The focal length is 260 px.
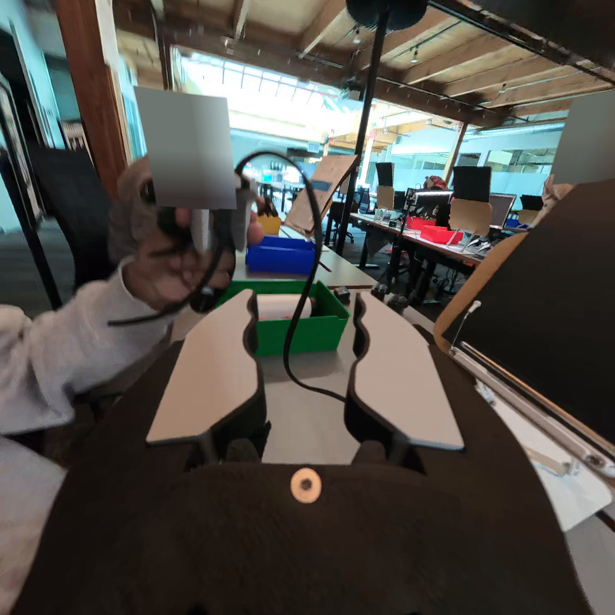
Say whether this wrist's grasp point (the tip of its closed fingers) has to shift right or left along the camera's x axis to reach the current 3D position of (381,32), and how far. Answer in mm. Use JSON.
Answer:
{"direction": "right", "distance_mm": 386}

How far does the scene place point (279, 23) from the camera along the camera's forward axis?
453.6 cm

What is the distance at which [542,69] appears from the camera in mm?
4499

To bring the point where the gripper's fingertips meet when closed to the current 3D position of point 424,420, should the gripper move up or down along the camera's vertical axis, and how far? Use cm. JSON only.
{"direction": "down", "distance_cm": 3.7}

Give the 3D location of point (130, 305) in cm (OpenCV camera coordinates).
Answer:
(-19.7, -0.2, 28.8)

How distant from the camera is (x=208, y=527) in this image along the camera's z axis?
0.045 metres

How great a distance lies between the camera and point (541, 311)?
360 mm

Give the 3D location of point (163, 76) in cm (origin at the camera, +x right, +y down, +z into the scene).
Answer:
(-255.2, -409.6, 457.4)

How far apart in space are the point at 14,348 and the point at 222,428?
42.1 cm

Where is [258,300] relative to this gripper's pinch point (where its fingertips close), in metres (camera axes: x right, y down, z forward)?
(-0.124, -0.011, 0.513)

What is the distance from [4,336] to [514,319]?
26.38 inches

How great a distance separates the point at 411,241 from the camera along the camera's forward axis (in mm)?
2424

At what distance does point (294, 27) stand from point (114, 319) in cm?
657.2

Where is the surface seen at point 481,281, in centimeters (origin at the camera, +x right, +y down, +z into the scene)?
(29.9, -4.5, 44.3)

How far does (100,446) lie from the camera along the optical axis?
60 mm

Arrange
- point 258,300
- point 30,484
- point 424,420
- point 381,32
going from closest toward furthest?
point 424,420
point 30,484
point 258,300
point 381,32

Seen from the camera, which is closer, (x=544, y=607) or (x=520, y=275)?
(x=544, y=607)

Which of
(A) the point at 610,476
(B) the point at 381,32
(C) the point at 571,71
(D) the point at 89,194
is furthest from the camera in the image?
(C) the point at 571,71

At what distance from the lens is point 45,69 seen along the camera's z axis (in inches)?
162.11

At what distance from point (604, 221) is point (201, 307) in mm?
530

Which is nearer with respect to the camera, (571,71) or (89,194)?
(89,194)

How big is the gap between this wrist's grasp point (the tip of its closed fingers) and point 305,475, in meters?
0.102

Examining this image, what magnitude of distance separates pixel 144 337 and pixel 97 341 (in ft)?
0.164

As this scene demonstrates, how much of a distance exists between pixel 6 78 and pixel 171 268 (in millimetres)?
5786

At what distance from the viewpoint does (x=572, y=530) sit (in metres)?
0.338

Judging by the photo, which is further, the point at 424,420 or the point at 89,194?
the point at 89,194

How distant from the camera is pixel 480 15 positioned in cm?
313.6
